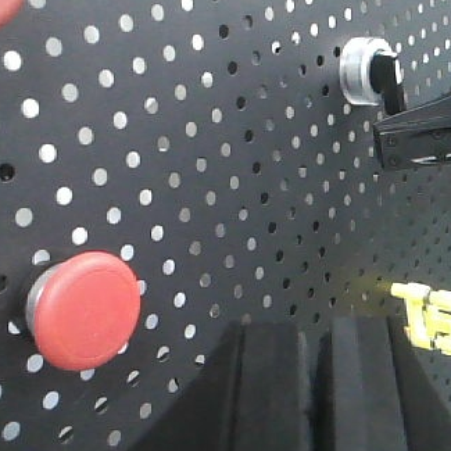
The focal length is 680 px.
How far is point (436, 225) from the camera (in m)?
0.476
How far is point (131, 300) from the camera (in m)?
0.248
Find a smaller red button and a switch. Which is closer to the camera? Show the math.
Smaller red button: pixel (83, 308), depth ≈ 23.2 cm
Switch: pixel (371, 71), depth ≈ 36.0 cm
Comparison: 23.2 < 36.0
Closer: smaller red button
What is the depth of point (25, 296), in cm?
23.1
